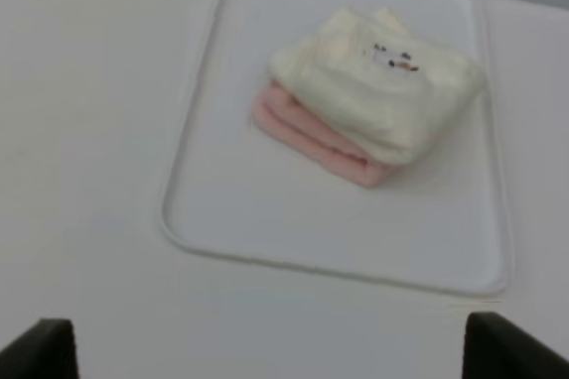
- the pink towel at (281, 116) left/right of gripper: right
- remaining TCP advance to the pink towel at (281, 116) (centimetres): 36.5
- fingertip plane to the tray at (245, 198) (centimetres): 32.6
